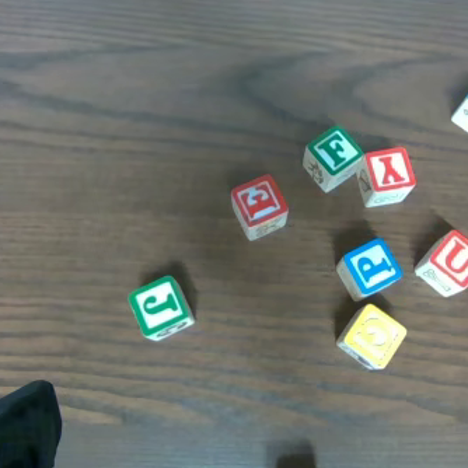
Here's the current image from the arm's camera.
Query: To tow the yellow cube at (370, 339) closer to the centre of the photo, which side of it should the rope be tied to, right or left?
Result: left
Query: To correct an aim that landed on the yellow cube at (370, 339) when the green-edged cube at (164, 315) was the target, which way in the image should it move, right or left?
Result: left
